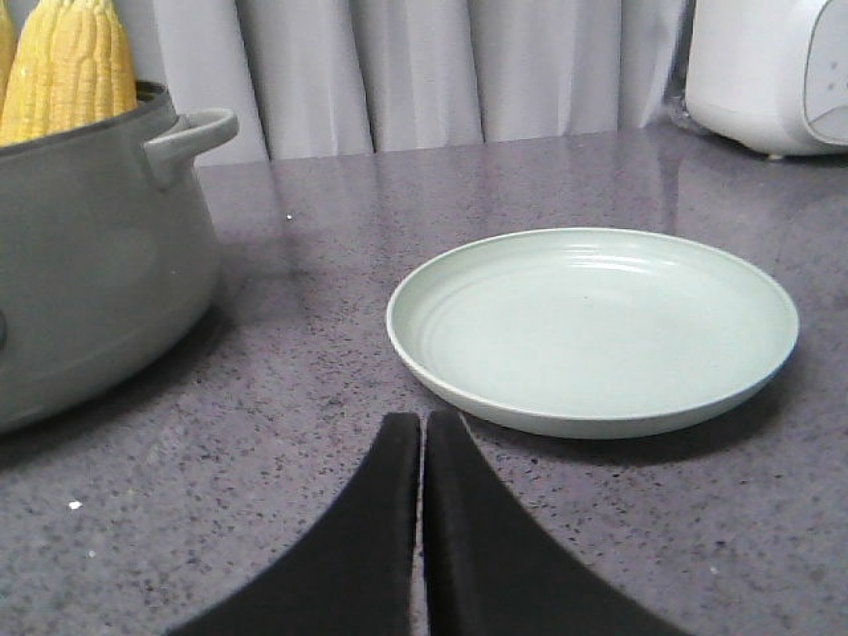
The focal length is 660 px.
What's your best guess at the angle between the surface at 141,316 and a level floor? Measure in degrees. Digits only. 88
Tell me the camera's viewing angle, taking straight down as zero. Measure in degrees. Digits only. 61
